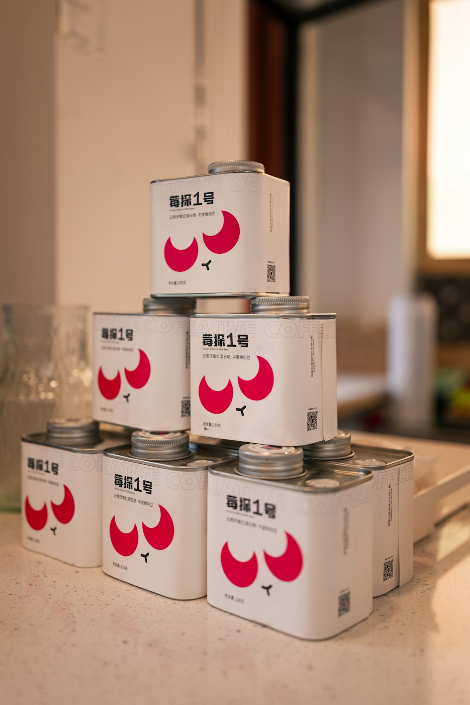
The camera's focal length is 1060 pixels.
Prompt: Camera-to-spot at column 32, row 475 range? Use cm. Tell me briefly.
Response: 86 cm from the camera.

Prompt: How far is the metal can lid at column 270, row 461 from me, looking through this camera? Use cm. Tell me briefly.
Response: 72 cm, roughly.

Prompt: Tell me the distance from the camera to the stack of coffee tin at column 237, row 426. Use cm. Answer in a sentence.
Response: The stack of coffee tin at column 237, row 426 sits about 77 cm away.

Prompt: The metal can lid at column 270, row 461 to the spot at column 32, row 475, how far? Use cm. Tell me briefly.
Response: 24 cm

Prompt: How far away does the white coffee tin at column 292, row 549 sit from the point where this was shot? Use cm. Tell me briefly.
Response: Depth: 70 cm.

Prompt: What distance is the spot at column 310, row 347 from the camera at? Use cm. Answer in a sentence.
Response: That's 75 cm.

